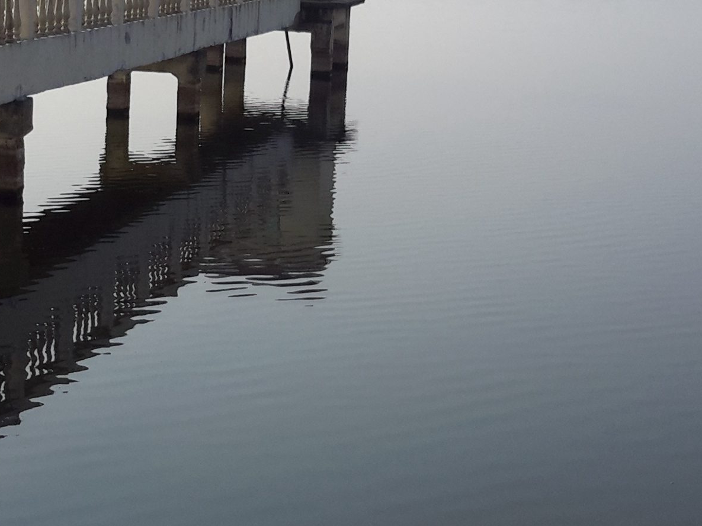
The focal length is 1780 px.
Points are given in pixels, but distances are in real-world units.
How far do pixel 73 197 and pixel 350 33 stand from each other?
89.5 ft

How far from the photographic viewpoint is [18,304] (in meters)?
16.9

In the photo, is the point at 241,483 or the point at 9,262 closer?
the point at 241,483

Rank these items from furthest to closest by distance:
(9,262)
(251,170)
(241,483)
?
(251,170), (9,262), (241,483)

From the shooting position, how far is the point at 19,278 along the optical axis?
18.0 m

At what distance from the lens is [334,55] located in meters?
37.3

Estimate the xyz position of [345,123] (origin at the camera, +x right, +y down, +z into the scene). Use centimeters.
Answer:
(-10, -255, 3248)

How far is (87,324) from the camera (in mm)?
16347

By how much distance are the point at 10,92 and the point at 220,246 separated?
3167 mm

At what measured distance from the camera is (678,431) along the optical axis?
13.7 meters

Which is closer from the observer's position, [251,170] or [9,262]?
[9,262]

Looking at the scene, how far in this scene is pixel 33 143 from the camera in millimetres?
27968

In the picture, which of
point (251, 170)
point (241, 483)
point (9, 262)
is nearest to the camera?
point (241, 483)

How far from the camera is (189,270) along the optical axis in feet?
62.1

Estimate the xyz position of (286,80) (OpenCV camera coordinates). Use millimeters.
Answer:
(-1472, -4152, 40415)

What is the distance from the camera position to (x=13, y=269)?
18397mm

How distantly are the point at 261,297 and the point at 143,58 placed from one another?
23.9ft

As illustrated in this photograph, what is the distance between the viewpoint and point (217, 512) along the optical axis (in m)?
11.3

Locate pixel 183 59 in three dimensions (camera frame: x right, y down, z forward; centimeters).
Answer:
(-277, -338, 2932)

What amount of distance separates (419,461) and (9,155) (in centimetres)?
937

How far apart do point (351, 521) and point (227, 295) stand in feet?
22.0

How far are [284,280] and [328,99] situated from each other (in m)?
17.1
